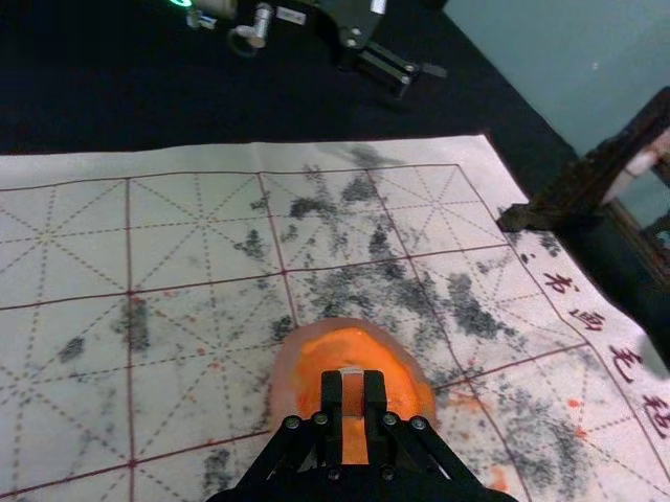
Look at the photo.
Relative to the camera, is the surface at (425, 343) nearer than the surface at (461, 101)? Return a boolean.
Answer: true
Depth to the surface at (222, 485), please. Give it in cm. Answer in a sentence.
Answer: The surface at (222, 485) appears at a camera distance of 20.3 centimeters.
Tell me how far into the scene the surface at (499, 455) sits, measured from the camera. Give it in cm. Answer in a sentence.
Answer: The estimated depth of the surface at (499, 455) from the camera is 23.2 centimeters.
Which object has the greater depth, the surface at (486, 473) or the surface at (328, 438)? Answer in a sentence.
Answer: Between the surface at (486, 473) and the surface at (328, 438), the greater distance from the camera belongs to the surface at (486, 473).
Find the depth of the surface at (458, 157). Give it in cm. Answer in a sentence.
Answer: The surface at (458, 157) lies at roughly 40.6 centimeters from the camera.
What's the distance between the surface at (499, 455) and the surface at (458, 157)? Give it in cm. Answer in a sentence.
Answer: A straight line from the surface at (499, 455) to the surface at (458, 157) would be 27.3 centimeters long.
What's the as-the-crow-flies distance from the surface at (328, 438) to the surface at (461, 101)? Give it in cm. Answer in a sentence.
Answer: In the real scene, the surface at (328, 438) and the surface at (461, 101) are separated by 43.8 centimeters, point to point.
